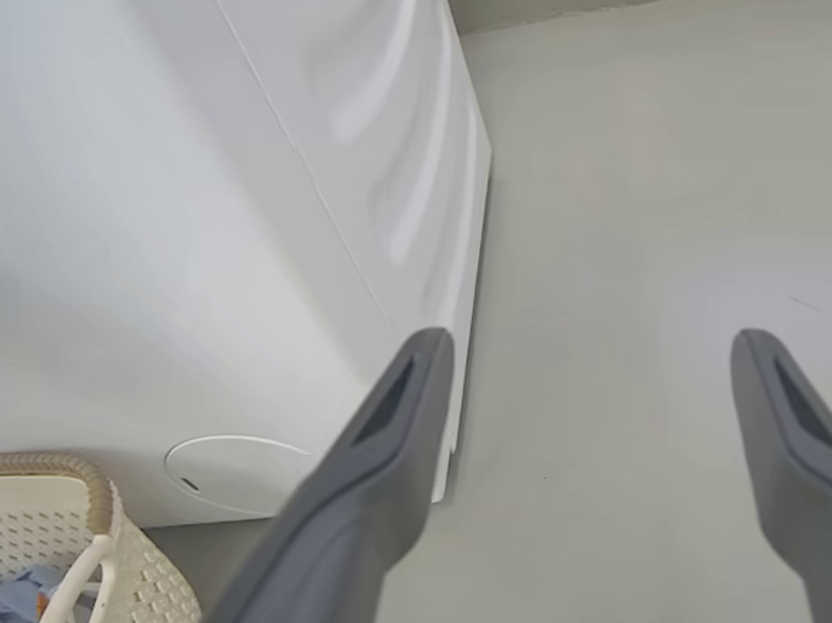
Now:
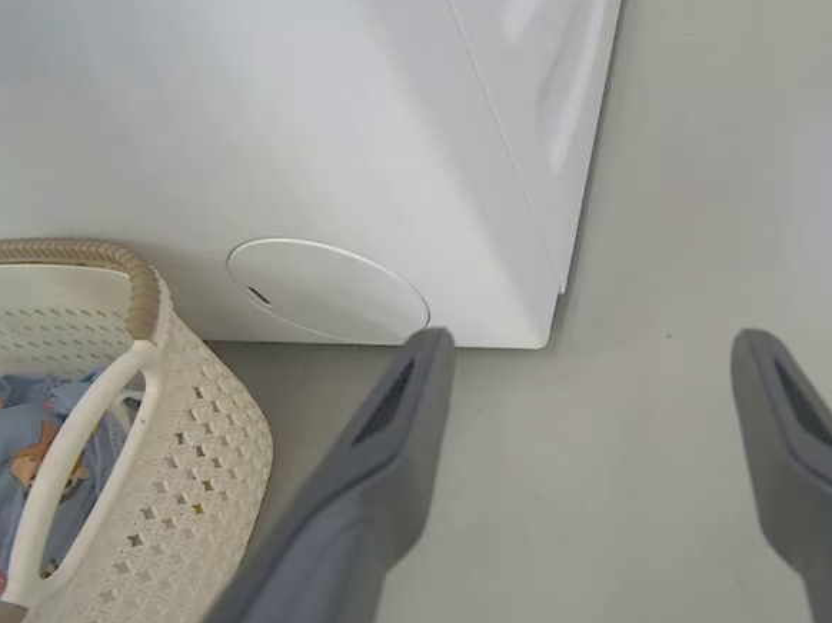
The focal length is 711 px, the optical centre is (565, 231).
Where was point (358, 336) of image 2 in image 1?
[277, 510]
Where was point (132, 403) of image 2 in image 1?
[92, 590]
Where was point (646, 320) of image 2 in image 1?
[522, 468]
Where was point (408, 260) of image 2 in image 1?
[323, 441]
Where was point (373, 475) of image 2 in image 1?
on the gripper
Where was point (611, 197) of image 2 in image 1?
[488, 366]
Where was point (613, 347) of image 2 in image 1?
[497, 494]
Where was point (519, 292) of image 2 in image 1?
hidden
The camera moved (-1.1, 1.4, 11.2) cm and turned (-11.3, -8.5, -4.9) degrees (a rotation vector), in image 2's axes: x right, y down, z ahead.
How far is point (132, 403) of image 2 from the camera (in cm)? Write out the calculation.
Same point in image 1: (92, 590)
Lens distortion: too large to triangulate
Depth ≈ 29.9 cm
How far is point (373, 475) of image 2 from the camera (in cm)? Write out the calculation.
Same point in image 1: it moves with the camera, so can't triangulate
Depth ≈ 7.7 cm
